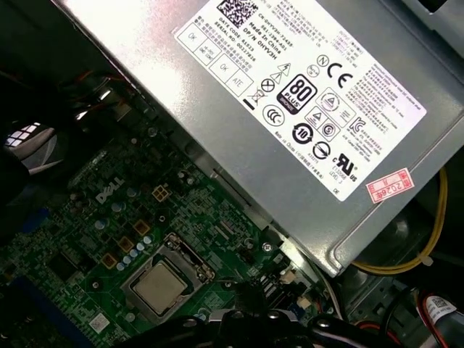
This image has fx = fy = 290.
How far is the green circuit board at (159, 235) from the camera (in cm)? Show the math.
Actual size ≈ 16.0 cm
Edge pixels: (74, 323), (212, 181)
Size in pixels = √((212 − 74)² + (323 − 181)²) = 198 px
Depth = focal length × actual size ÷ size in pixels = 290 × 16.0 ÷ 198 = 23.4 cm
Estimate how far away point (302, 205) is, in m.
0.093
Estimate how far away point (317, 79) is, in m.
0.095
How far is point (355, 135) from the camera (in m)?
0.094
